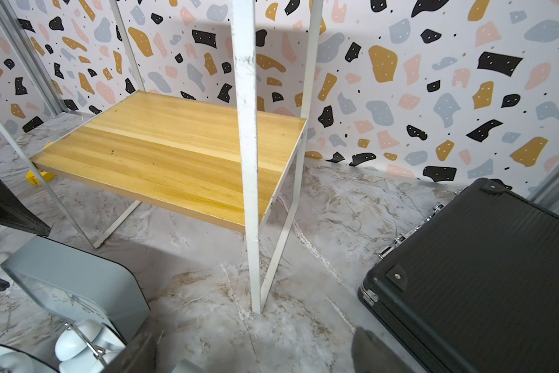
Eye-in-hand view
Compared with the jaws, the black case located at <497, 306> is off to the right.
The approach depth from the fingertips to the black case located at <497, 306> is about 129 mm.
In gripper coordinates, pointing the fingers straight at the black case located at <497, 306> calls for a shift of 257 mm right and 122 mm down.
